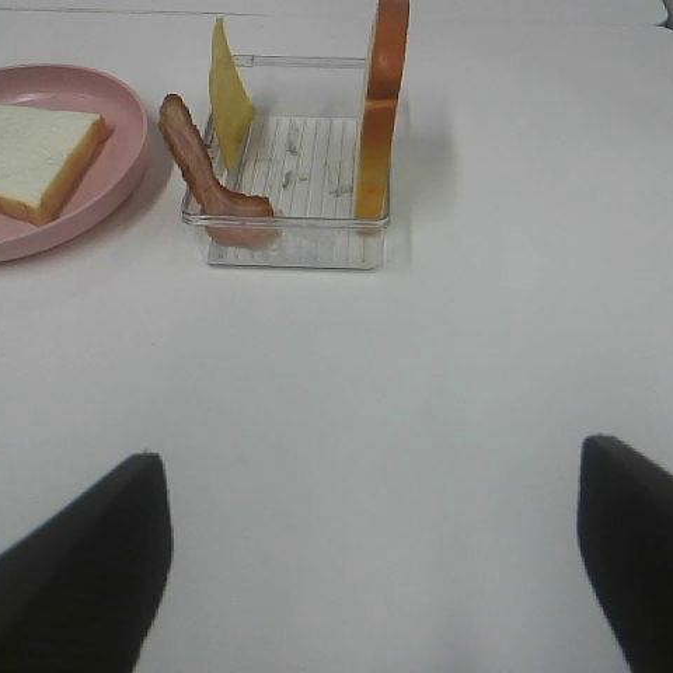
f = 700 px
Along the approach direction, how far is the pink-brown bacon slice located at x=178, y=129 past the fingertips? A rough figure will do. about 0.35 metres
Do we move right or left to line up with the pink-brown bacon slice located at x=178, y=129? left
